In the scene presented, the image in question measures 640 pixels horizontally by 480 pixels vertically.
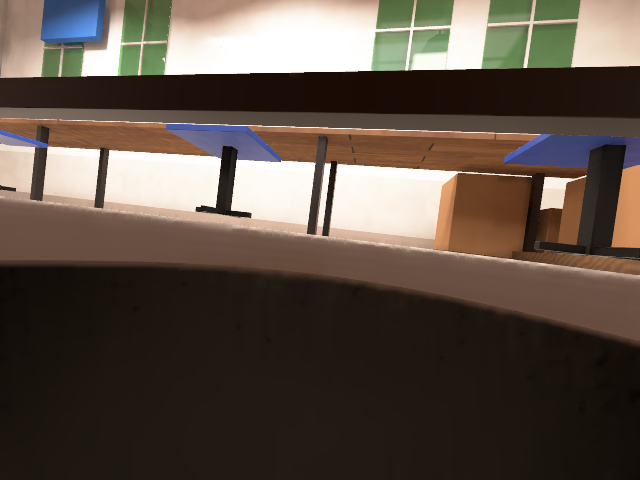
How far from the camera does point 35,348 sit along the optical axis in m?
0.088

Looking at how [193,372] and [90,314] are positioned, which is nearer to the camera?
[193,372]

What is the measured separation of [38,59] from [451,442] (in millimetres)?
7492

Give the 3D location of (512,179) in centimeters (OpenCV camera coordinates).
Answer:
(162.1, -50.9, 205.3)

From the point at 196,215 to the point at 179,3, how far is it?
334.6 centimetres

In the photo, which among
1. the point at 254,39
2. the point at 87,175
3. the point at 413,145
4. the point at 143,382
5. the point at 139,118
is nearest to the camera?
the point at 143,382

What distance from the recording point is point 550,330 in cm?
19.6

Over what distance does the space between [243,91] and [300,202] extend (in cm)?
300.5

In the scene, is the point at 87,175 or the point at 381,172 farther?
the point at 87,175

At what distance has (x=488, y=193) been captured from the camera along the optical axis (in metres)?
2.090

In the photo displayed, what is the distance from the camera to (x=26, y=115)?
0.521m

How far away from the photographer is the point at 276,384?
85mm

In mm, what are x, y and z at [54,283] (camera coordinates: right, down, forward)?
(-176, 29, 161)

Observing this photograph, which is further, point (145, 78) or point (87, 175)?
point (87, 175)

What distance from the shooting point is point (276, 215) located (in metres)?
3.439

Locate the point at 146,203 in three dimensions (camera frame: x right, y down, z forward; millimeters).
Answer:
(-2772, -583, 3896)

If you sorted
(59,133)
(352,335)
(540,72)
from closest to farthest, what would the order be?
(352,335)
(540,72)
(59,133)

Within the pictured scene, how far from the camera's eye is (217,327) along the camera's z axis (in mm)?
125

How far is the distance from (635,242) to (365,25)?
11.775ft

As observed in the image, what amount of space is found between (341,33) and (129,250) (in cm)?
428.0

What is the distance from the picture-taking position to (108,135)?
7.853 feet

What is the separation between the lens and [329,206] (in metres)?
2.324

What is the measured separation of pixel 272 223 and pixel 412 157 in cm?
202.0
